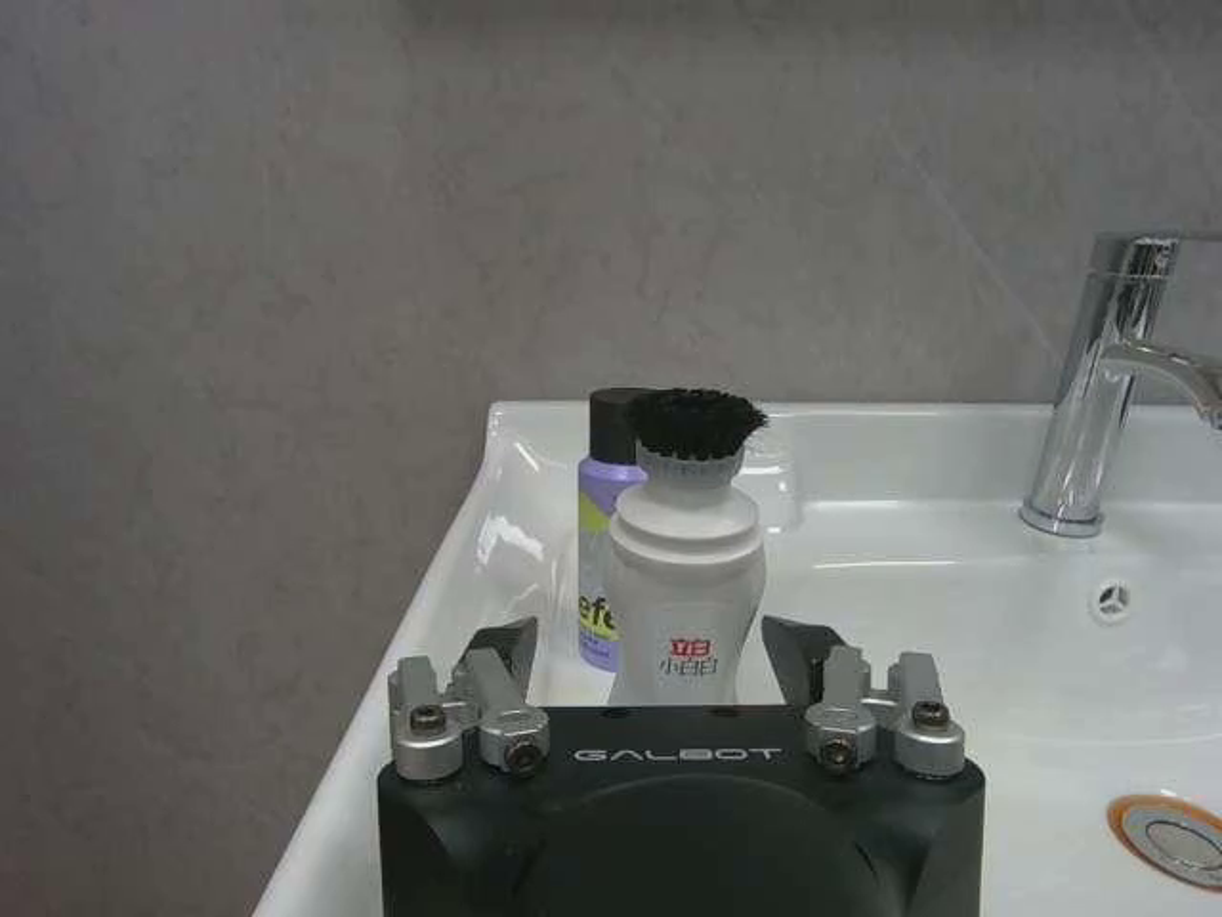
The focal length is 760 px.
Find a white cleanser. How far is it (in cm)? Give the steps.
Location: (682, 572)
Opposite edges: (608, 547), (764, 547)
Size in pixels = 764 − 608 = 156 px
Real size ≈ 3.8 cm
Depth = focal length × real size / size in pixels = 760 × 3.8 / 156 = 18.5 cm
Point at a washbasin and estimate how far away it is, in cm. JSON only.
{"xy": [900, 554], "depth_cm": 47.4}
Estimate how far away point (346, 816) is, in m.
0.196
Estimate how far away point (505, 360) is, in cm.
53.4
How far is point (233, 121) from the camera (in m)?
0.481
